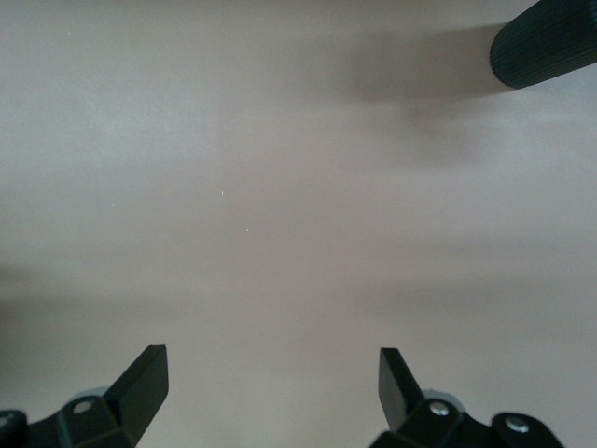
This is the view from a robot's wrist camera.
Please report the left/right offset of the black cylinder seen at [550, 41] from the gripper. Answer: My estimate is 28.2 centimeters to the right.
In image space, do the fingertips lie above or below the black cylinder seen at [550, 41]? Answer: In the image, the fingertips are below the black cylinder seen at [550, 41].
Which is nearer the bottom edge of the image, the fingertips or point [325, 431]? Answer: Point [325, 431] is closer to the bottom edge than the fingertips.
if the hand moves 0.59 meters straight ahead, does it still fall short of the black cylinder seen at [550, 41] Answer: Nope.
